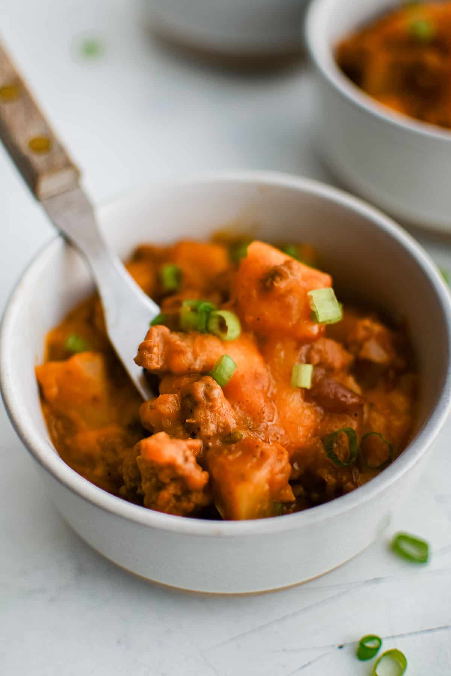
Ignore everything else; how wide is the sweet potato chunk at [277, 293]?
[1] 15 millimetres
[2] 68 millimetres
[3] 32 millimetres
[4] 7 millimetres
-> [3] 32 millimetres
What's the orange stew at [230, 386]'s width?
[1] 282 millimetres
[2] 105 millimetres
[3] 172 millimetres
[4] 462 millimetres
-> [2] 105 millimetres
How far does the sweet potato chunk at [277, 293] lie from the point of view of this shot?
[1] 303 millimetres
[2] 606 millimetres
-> [1] 303 millimetres
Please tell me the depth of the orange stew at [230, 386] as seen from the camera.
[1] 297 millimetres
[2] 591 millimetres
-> [1] 297 millimetres
